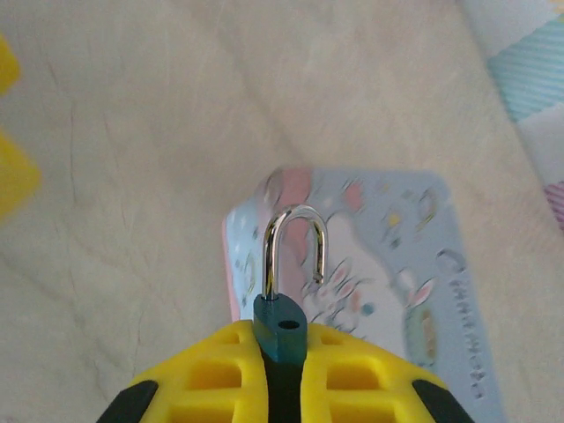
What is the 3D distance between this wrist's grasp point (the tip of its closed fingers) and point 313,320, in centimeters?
6.2

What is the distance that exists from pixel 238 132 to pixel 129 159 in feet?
0.249

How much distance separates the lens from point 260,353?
74 millimetres

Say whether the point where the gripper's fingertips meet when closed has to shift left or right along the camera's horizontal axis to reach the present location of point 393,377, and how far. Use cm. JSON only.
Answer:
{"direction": "right", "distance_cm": 2.0}

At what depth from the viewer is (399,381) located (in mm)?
63

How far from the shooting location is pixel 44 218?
0.586 ft

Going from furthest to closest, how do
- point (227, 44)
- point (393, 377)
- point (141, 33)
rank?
point (227, 44)
point (141, 33)
point (393, 377)

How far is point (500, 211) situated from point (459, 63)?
182 millimetres

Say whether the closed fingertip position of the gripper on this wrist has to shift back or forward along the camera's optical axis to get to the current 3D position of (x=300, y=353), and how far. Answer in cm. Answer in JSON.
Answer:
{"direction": "back", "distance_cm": 2.1}

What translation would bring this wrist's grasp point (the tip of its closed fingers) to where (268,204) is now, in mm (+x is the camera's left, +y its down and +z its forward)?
(6, -39, 64)

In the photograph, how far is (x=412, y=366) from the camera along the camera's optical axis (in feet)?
0.222

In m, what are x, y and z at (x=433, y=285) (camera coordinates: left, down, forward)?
(-0.086, 0.040, 0.190)

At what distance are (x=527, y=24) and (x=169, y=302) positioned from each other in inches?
19.11

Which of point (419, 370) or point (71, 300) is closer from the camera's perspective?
point (419, 370)

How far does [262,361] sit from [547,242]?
1.503 feet

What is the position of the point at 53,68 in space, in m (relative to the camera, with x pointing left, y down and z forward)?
(0.130, -0.083, 0.198)

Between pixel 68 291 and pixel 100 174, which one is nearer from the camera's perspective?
pixel 68 291

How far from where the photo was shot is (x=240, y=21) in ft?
0.884

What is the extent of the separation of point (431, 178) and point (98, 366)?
8.40 inches

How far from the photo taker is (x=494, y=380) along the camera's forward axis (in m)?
0.193

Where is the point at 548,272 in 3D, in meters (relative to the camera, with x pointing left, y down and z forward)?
(-0.305, 0.068, 0.386)

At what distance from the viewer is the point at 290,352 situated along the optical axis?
0.236 feet

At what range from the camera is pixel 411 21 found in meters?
0.381

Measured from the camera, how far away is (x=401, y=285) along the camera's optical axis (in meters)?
0.180

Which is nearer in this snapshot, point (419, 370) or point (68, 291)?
point (419, 370)

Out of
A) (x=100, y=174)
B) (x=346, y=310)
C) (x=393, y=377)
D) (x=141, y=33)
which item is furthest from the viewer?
(x=141, y=33)

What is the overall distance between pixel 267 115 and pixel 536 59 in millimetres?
356
